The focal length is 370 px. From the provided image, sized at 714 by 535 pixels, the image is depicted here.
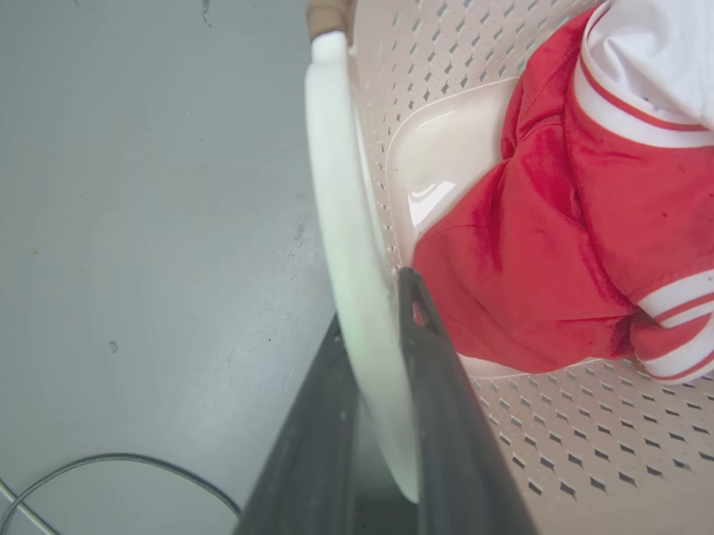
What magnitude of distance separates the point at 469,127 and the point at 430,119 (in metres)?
0.033

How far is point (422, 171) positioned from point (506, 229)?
92 mm

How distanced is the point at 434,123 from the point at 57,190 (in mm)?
328

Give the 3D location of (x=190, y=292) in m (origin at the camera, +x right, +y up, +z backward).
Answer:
(-0.133, -0.020, -0.306)

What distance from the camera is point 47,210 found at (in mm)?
331

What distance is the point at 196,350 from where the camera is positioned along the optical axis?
0.306m

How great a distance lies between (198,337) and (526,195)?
0.271 m

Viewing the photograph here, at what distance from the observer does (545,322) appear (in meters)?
0.224

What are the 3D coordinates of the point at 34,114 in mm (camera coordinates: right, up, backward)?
(-287, 137, -336)

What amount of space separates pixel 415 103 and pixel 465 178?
0.070 m

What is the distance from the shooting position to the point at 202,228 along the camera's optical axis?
30.1 centimetres

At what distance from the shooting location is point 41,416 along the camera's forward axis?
0.329 meters

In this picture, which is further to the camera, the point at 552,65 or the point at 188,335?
the point at 188,335

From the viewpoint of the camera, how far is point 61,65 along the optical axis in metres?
0.333

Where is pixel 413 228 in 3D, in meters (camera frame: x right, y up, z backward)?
(0.045, 0.031, -0.287)

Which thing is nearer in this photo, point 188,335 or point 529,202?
point 529,202

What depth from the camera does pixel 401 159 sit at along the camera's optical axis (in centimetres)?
29.1

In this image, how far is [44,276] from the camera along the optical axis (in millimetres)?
336

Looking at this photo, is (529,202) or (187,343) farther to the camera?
(187,343)

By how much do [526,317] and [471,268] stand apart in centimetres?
4.8

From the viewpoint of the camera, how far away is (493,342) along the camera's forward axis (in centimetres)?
24.7
